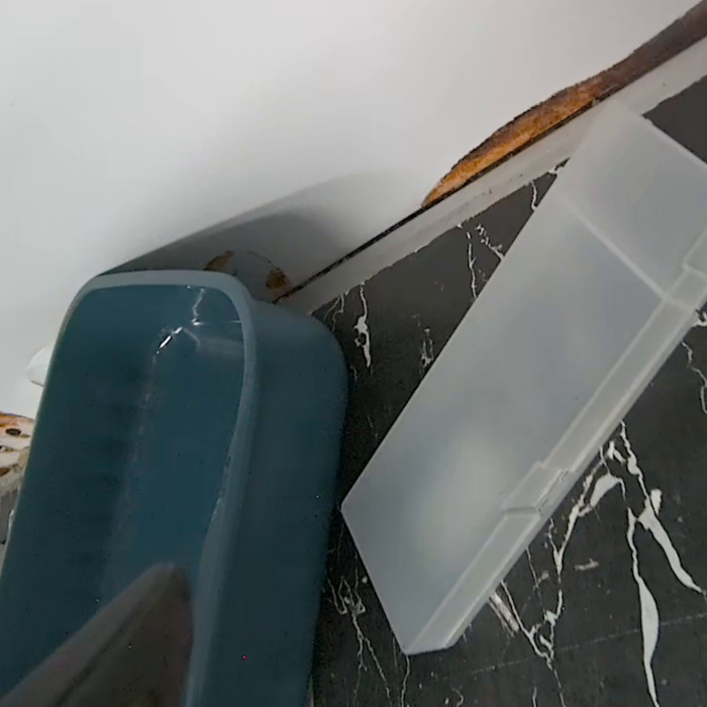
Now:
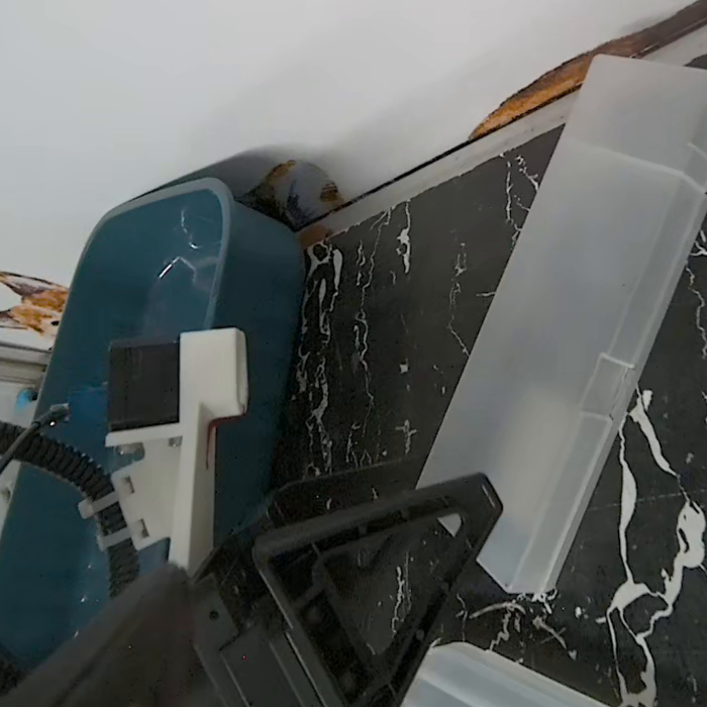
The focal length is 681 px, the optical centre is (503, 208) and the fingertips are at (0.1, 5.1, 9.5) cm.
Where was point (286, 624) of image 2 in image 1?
out of view
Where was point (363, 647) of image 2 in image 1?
out of view
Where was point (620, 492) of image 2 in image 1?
[639, 615]
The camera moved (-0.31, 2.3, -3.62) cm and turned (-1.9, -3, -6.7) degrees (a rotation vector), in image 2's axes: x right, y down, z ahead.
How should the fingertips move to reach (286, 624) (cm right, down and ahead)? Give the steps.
Same point in image 1: out of view, so can't triangulate
Estimated depth ≈ 18.9 cm
Right of the camera ≈ -6.0 cm
Down from the camera ≈ 10.8 cm
From the fingertips = (right, down, depth) - fingertips = (-6.0, 10.8, 18.9) - (0.1, 5.1, 9.5) = (-6.1, 5.7, 9.4) cm
Is that point where the fingertips would close? no
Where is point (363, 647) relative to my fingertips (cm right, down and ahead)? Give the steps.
Same point in image 1: out of view, so can't triangulate
Estimated depth ≈ 19.4 cm
Right of the camera ≈ -4.0 cm
Down from the camera ≈ 11.7 cm
From the fingertips = (right, down, depth) - fingertips = (-4.0, 11.7, 19.4) - (0.1, 5.1, 9.5) = (-4.1, 6.6, 9.9) cm
Is that point where the fingertips would close? no
